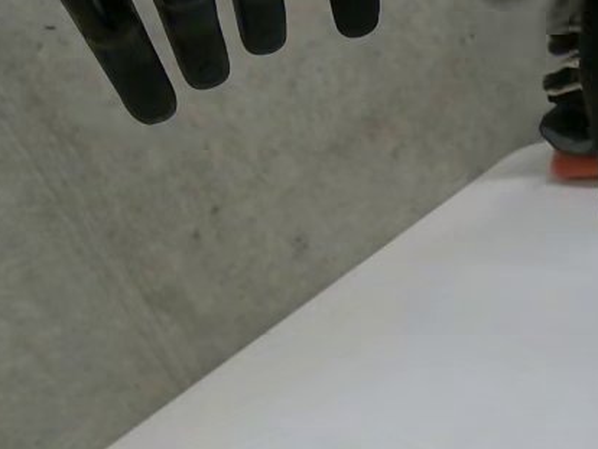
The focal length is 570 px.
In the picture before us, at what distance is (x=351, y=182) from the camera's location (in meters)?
0.796

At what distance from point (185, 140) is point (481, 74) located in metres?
0.502

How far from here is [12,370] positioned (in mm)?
621

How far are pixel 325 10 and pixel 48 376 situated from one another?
56.7 cm

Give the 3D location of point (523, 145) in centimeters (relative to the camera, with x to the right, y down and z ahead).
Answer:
(38.8, -13.8, 94.4)

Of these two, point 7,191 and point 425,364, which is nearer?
point 425,364

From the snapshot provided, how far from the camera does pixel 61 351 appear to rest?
64.0 cm

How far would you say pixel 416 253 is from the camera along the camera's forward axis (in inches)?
28.12

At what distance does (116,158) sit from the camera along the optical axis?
0.665m

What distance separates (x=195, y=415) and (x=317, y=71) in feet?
1.511

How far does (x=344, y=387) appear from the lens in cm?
49.7

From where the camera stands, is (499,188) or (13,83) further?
(499,188)

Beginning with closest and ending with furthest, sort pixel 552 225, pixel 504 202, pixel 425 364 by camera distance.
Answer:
pixel 425 364, pixel 552 225, pixel 504 202

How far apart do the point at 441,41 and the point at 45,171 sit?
1.937 feet

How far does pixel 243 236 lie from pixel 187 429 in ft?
0.797

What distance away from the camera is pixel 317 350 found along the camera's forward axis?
1.968ft

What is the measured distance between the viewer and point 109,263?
2.170 ft

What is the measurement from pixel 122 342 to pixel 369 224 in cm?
35.7

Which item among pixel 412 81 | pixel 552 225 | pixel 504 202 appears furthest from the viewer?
pixel 412 81

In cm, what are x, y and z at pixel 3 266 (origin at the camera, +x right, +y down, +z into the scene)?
(-30.2, 4.3, 61.9)

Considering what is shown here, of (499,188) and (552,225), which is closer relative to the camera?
(552,225)

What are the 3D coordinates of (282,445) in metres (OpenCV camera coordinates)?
(-0.013, 0.179, 0.463)

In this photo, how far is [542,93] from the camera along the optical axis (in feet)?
3.164
